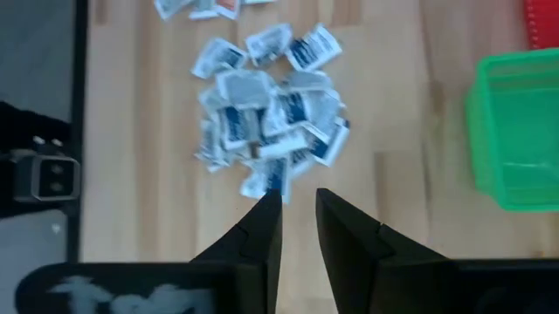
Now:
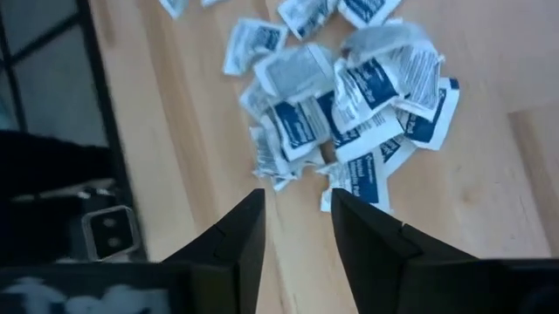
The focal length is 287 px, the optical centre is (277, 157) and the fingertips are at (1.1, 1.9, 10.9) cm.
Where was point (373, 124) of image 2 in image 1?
[289, 137]
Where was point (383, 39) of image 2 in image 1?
[308, 82]
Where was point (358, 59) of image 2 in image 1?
[288, 90]
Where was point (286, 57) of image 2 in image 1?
[242, 75]
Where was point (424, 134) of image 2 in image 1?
[321, 153]
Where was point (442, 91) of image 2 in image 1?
[337, 126]
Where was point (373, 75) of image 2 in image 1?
[295, 103]
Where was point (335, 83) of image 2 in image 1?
[269, 101]
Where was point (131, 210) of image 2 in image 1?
[78, 165]
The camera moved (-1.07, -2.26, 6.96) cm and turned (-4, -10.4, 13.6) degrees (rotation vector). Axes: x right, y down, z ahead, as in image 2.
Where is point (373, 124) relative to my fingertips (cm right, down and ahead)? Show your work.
Match in image 1: (289, 137)
Lens distortion: small
Corrected for the turn = (289, 137) rotated by (4, 10.4, -13.6) degrees = (334, 108)
Shift in x = 334 - 373 = -39 px
Pixels from centre = 334 - 277 = 57 px
Depth = (focal length * move right - pixels from centre * move ahead) / shift = (287 * (-1.07) - 57 * 6.96) / (-39) = (-307.09 - 396.72) / (-39) = -703.81 / (-39) = 18.0 cm
Right of the camera = (x - centre x) * depth / focal length = (373 - 277) * 18.0 / 287 = 6.0 cm
Down from the camera = (y - centre y) * depth / focal length = (124 - 157) * 18.0 / 287 = -2.1 cm
From the fingertips = (right, down, depth) - fingertips = (6.0, -2.1, 18.0) - (1.1, 1.9, 10.9) = (4.9, -4.0, 7.1) cm
Between the fingers? no
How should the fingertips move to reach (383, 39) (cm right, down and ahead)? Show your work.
Match in image 1: (308, 82)
Lens distortion: small
Corrected for the turn = (308, 82) rotated by (4, 10.4, -13.6) degrees = (341, 46)
Shift in x = 341 - 383 = -42 px
Pixels from centre = 341 - 277 = 64 px
Depth = (focal length * move right - pixels from centre * move ahead) / shift = (287 * (-1.07) - 64 * 6.96) / (-42) = (-307.09 - 445.44) / (-42) = -752.53 / (-42) = 17.9 cm
Right of the camera = (x - centre x) * depth / focal length = (383 - 277) * 17.9 / 287 = 6.6 cm
Down from the camera = (y - centre y) * depth / focal length = (39 - 157) * 17.9 / 287 = -7.4 cm
From the fingertips = (right, down, depth) - fingertips = (6.6, -7.4, 17.9) - (1.1, 1.9, 10.9) = (5.5, -9.3, 7.0) cm
Between the fingers? no
